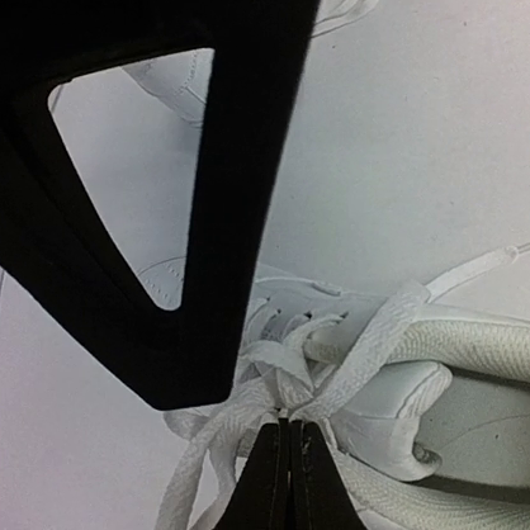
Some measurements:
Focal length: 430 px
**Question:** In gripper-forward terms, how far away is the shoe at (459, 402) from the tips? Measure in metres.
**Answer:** Around 0.046 metres forward.

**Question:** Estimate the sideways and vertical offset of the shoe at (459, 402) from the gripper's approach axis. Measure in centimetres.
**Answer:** Go 6.6 centimetres to the right and 4.7 centimetres down.

